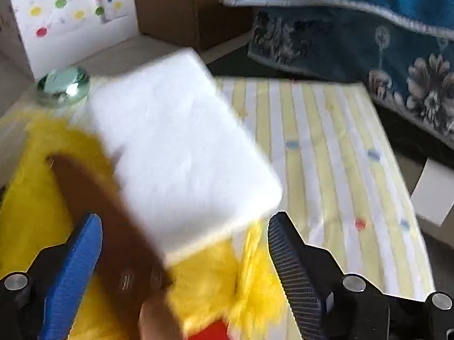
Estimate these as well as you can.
Question: To pick up the white foam block near 179,148, how wide is it across? (Unit: mm)
Answer: 63

